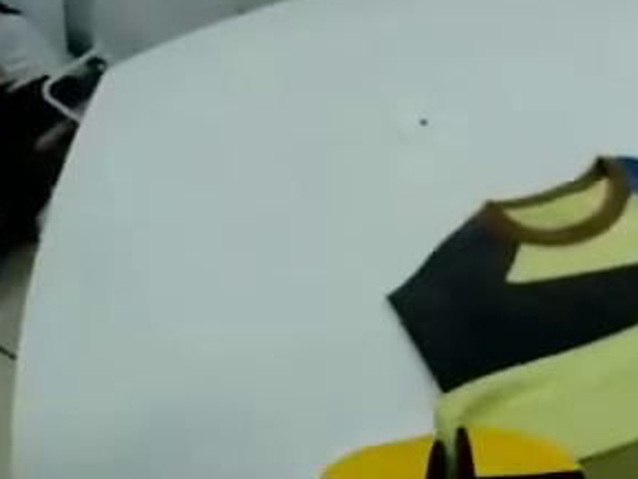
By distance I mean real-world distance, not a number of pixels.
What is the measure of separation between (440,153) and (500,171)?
0.064 meters

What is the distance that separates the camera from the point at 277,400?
1.007 ft

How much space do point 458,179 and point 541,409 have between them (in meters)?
0.313

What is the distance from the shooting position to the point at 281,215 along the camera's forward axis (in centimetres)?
43.2

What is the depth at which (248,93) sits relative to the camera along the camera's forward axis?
2.047ft

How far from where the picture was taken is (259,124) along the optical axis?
555mm

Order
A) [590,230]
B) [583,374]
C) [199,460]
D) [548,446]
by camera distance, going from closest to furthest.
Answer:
[548,446], [583,374], [199,460], [590,230]

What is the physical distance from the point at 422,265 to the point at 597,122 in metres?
0.261

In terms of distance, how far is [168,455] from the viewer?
0.297m

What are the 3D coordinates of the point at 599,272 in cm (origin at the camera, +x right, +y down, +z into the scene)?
(20.0, 2.6, 29.5)

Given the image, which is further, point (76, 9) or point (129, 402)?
point (76, 9)

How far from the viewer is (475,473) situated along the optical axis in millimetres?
84

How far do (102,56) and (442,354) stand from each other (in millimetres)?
1834

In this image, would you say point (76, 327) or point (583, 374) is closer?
point (583, 374)

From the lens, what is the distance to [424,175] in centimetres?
42.0

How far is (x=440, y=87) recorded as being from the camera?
20.48 inches

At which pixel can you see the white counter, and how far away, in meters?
(235, 239), 0.427 meters

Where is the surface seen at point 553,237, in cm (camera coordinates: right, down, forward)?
(17.8, -0.1, 32.8)
